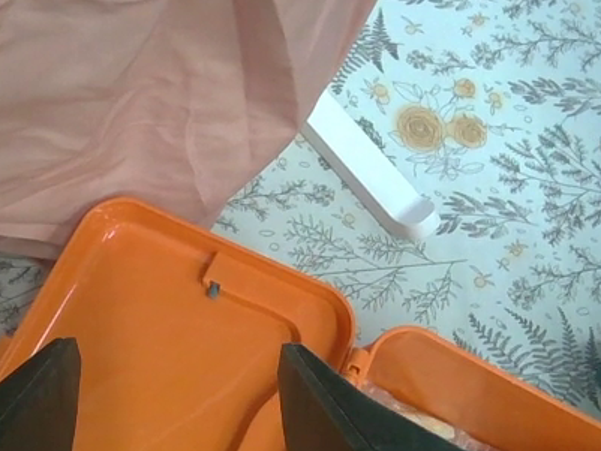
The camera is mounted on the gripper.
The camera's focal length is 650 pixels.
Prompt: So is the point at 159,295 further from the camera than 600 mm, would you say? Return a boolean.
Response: False

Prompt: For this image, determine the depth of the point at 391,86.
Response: Estimated at 53.9 cm.

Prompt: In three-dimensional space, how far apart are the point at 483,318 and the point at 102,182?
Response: Approximately 29.8 cm.

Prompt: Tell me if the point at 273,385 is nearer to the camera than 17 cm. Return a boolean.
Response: False

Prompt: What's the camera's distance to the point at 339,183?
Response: Somewhere near 49.6 cm.

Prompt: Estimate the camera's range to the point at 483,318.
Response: It's roughly 49.2 cm from the lens.

